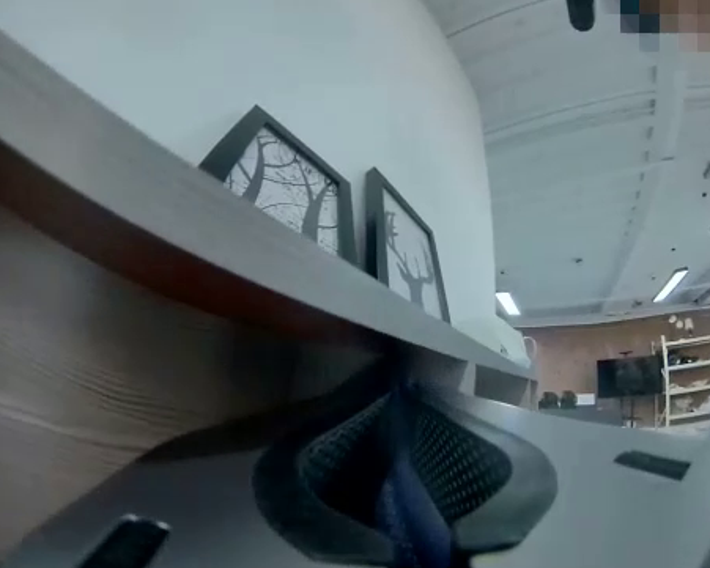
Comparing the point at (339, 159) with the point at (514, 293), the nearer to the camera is the point at (339, 159).
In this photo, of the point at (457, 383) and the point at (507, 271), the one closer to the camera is the point at (457, 383).
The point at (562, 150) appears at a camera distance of 112.6 cm.
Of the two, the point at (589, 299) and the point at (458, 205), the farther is the point at (589, 299).
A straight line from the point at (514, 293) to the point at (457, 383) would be 388.7 cm long.
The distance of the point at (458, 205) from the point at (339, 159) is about 39.9 cm.
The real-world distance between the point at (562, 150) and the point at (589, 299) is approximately 282.4 cm.
